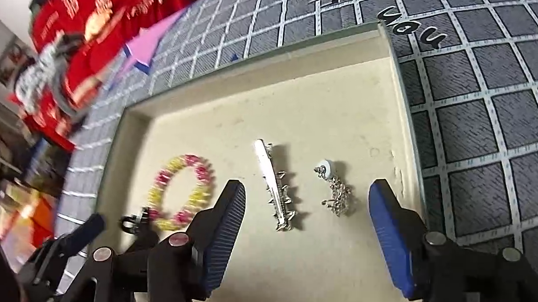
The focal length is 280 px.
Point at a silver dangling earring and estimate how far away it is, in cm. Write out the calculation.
Location: (336, 192)
Edges: (316, 166), (346, 212)
Size in the image = sqrt((346 - 316)**2 + (212 - 166)**2) = 55 px
Actual size ~ 3.3 cm
Depth = focal length * actual size / size in the image = 280 * 3.3 / 55 = 16.8 cm
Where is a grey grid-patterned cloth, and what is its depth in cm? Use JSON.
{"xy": [514, 81], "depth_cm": 14.4}
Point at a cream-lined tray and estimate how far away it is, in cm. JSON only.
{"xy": [405, 107], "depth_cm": 13.7}
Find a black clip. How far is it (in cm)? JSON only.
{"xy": [135, 221], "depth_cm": 19.1}
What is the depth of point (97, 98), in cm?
42.8
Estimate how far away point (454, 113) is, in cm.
15.3
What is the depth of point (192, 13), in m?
0.401
